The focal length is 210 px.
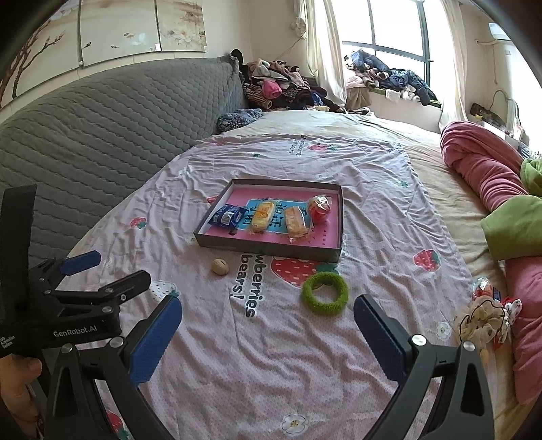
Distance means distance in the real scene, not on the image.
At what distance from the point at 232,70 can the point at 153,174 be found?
4.114ft

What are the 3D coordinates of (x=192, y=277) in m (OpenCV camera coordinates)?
(-0.151, 0.079, 0.384)

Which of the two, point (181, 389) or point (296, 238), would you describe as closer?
point (181, 389)

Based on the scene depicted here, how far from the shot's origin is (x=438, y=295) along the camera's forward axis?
273mm

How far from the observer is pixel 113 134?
1.933 feet

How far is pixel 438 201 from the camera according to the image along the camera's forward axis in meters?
0.476

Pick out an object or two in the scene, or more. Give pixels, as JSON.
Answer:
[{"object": "cream scrunchie", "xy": [481, 321]}]

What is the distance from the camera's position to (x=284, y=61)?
1879mm

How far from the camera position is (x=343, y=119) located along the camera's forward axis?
1.217m

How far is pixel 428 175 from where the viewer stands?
23.09 inches

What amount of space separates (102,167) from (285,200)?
70.8 centimetres

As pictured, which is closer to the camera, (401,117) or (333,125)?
(333,125)

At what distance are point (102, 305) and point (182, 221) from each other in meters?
0.438

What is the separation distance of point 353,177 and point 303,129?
2.061ft

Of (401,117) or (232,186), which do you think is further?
(401,117)

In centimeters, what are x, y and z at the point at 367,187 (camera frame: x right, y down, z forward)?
(27.8, -14.1, 53.0)

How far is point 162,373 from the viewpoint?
23.2cm

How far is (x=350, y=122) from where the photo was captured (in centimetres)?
115.9
